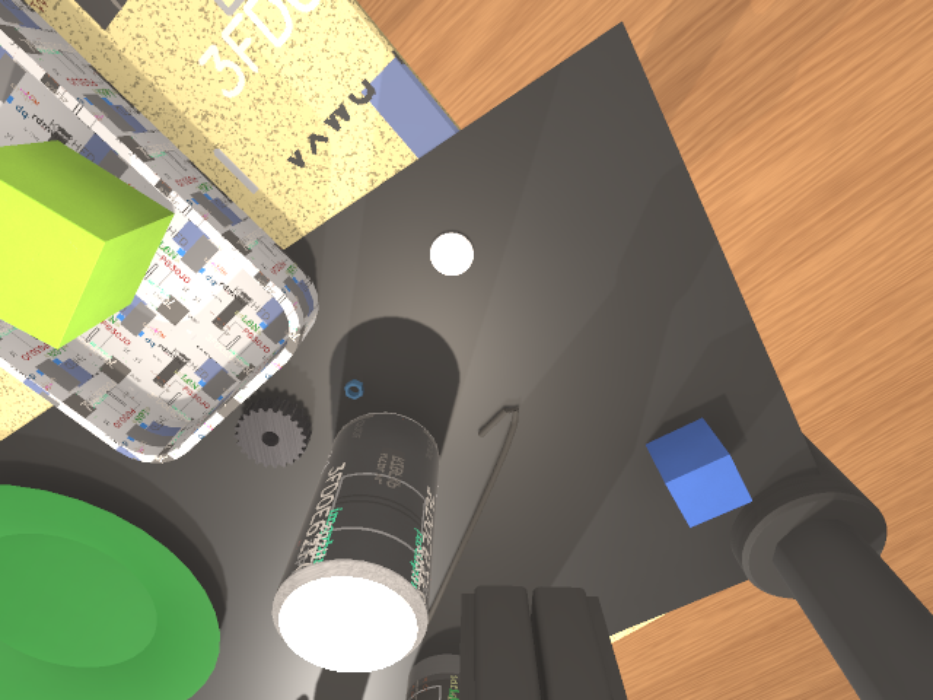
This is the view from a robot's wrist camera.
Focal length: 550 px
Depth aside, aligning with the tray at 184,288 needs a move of 0.16 meters left and 0.00 meters up.
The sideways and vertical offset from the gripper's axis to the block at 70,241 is 0.17 meters left and 0.04 meters up.
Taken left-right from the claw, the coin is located 0.02 meters left.
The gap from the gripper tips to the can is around 0.16 meters.
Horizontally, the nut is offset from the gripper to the left.
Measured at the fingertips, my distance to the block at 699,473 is 0.25 meters.
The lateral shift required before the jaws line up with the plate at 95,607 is 0.28 meters left.
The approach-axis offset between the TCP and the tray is 0.22 meters.
